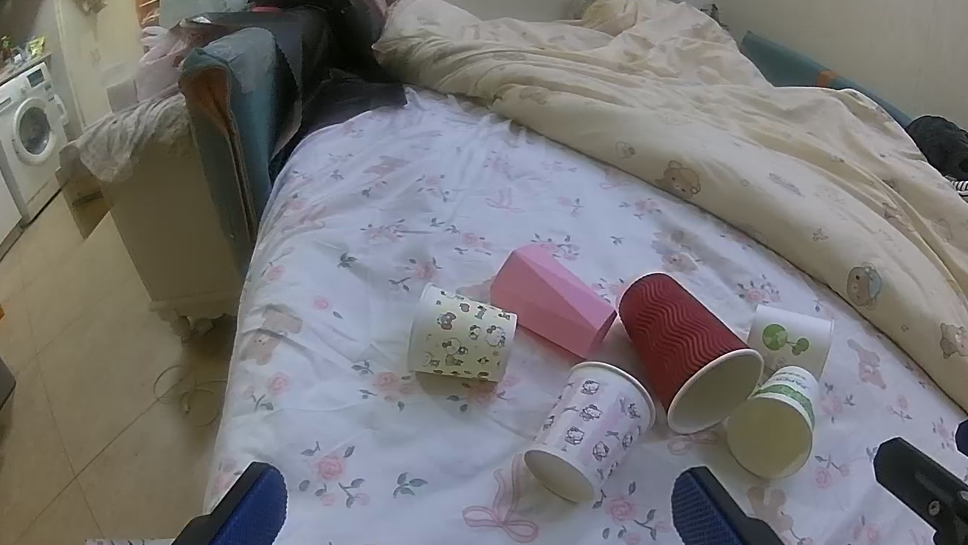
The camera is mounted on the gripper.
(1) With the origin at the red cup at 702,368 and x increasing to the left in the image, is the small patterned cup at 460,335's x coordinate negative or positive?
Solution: Positive.
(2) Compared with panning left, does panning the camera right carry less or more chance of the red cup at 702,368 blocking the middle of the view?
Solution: More.
